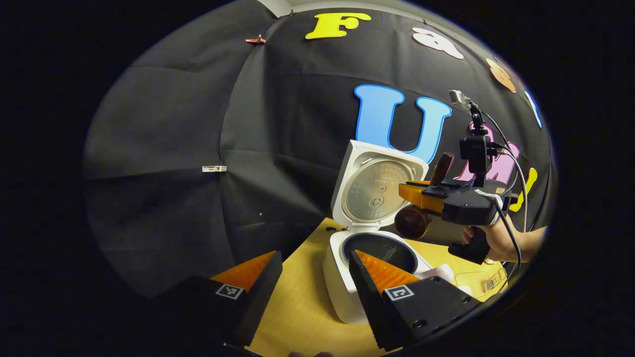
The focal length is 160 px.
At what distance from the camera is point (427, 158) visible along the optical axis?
408mm

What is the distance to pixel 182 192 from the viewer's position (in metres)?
0.39

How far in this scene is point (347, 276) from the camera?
0.767ft

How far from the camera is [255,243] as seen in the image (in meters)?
0.67

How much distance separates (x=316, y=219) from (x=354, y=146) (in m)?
0.51

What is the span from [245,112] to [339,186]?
0.47 m

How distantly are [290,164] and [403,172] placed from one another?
1.333 feet

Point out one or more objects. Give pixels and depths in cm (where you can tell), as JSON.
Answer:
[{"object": "light wooden table", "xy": [297, 307]}, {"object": "rice cooker", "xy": [339, 284], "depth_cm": 23.9}, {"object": "black cloth wall", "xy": [163, 148]}]

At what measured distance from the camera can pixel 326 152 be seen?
53.7 centimetres

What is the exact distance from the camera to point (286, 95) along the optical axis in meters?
0.49

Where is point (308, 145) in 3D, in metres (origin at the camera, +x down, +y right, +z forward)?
(-0.149, -0.030, 0.549)

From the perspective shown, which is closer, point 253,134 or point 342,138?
point 342,138

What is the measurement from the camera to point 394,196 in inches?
14.72

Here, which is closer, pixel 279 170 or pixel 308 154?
pixel 308 154

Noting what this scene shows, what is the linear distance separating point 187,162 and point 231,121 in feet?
0.75

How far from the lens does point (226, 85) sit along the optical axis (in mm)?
401

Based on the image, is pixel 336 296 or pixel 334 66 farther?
pixel 334 66

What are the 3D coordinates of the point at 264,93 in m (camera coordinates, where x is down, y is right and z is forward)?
(-0.387, -0.201, 0.501)
